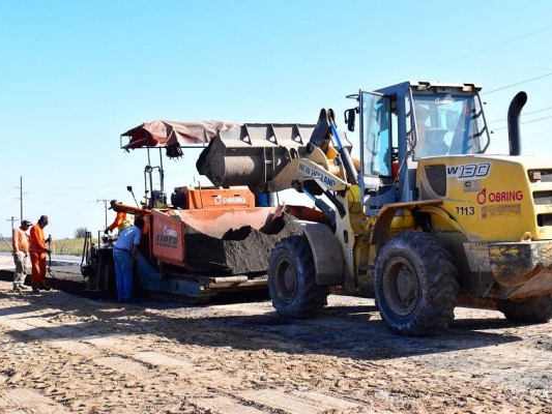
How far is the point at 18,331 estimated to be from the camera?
9402 millimetres

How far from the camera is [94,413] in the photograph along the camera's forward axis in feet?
16.8

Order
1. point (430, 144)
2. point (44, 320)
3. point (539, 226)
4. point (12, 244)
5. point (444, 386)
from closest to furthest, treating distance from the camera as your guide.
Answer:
point (444, 386) → point (539, 226) → point (430, 144) → point (44, 320) → point (12, 244)

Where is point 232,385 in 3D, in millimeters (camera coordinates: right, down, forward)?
(-343, 1411, 5896)

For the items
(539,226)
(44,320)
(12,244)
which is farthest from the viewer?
(12,244)

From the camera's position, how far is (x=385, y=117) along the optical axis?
28.9 ft

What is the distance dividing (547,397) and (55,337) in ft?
18.6

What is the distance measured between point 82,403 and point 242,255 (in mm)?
6344

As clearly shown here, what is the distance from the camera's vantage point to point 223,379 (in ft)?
20.2

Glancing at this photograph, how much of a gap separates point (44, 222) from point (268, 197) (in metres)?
5.12

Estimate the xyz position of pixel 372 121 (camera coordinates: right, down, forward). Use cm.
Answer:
(113, -101, 880)

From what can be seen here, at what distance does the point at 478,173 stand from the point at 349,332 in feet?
7.87

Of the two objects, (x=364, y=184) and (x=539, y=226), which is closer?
(x=539, y=226)

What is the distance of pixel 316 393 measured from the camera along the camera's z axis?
554cm

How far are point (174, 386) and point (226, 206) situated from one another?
7252 mm

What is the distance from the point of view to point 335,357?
6972 mm

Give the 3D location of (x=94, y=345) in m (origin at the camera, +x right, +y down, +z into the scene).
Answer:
(-1.97, 1.50, 8.10)

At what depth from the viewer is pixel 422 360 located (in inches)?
266

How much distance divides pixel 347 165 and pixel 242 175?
2.03m

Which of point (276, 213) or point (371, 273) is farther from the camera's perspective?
point (276, 213)

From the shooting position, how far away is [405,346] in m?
7.50

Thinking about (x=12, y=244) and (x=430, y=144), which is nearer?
(x=430, y=144)

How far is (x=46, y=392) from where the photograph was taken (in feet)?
19.1
